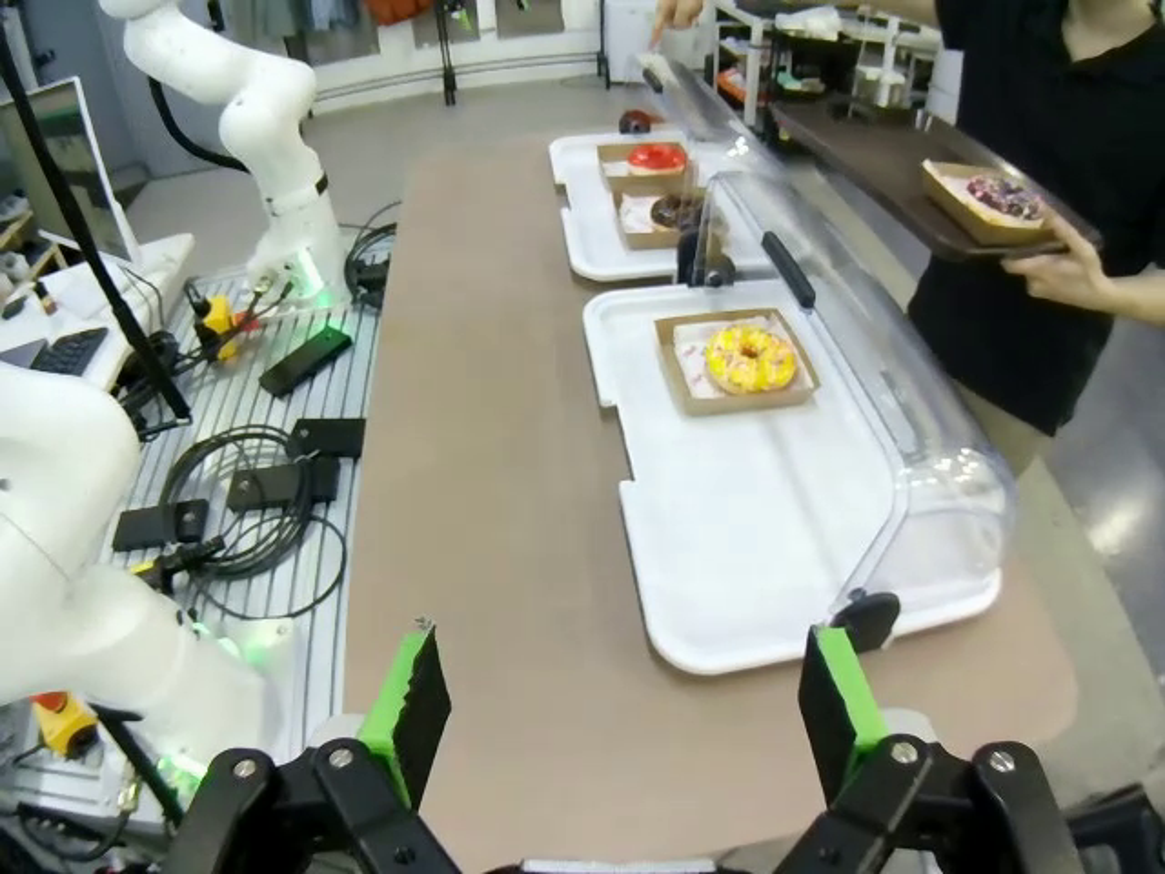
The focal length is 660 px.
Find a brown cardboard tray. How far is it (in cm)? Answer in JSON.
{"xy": [790, 396], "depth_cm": 63.0}
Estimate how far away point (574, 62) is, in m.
3.952
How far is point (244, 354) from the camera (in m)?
0.997
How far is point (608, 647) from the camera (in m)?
0.489
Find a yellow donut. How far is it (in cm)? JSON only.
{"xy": [750, 359], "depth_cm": 65.1}
